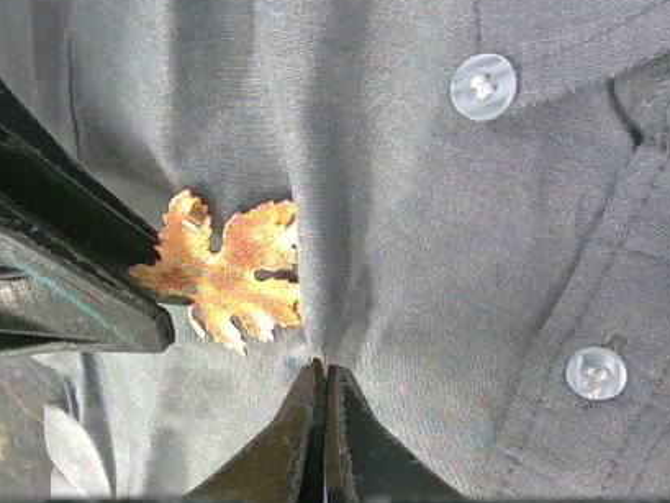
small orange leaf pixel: column 233, row 271
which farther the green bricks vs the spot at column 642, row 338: no green bricks in this image
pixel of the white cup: no white cup in this image
